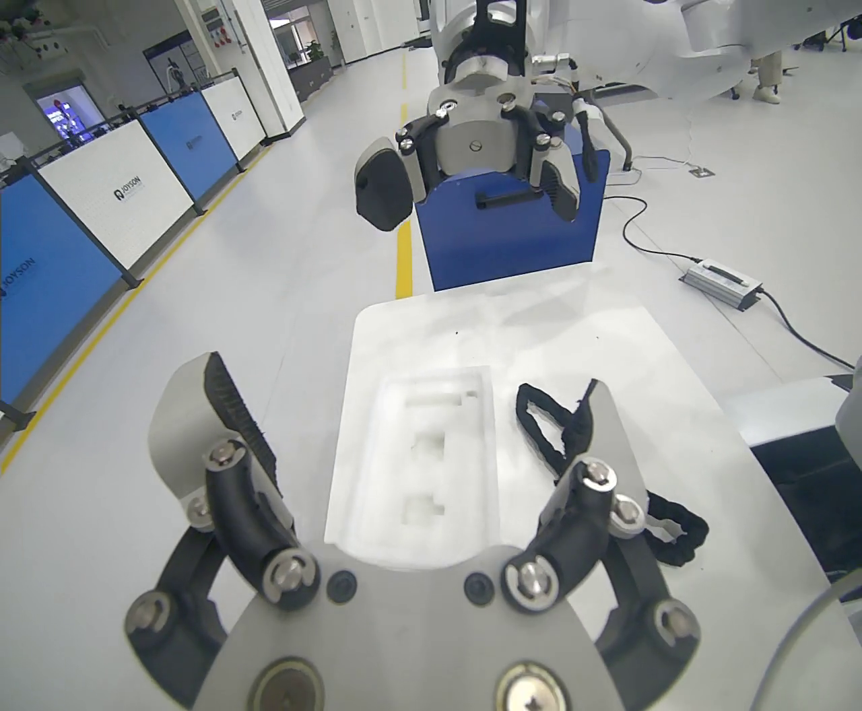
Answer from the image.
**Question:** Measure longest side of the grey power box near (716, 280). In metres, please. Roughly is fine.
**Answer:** roughly 0.3 m

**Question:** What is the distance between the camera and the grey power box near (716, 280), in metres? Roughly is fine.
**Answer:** roughly 1.3 m

